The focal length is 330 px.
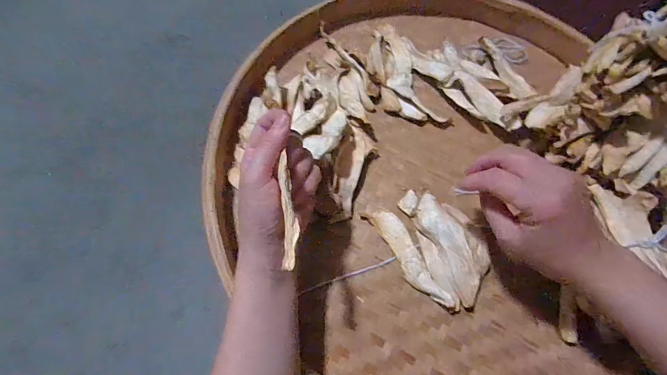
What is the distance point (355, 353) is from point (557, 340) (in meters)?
0.212

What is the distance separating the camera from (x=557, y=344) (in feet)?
1.135

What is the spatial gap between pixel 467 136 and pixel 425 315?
0.762ft

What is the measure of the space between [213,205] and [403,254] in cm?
22.0

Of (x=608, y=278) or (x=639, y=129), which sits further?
(x=639, y=129)

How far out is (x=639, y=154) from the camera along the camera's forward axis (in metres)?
0.345

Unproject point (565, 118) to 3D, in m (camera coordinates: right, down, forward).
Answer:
(0.249, -0.074, 0.355)

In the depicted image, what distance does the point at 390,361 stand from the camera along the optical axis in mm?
342

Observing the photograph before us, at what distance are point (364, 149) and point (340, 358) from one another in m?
0.235

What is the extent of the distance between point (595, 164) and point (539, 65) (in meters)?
0.185

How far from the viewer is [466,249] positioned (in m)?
0.354

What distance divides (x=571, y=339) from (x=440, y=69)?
1.152ft

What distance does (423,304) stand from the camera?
35.9 centimetres

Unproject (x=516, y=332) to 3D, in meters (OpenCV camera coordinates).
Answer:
(0.196, 0.155, 0.353)

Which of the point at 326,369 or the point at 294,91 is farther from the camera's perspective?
the point at 294,91

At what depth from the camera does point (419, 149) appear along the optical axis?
0.424 m

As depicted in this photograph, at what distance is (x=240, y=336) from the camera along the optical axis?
0.913ft

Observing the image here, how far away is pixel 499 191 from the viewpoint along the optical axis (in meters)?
0.270

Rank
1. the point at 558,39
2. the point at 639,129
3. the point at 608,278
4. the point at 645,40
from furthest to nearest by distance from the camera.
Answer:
the point at 558,39 > the point at 639,129 > the point at 645,40 > the point at 608,278

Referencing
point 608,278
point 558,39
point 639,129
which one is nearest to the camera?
point 608,278

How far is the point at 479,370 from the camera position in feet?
1.121

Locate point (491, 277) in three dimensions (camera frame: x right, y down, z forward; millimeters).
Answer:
(176, 101, 369)

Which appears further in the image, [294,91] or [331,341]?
[294,91]
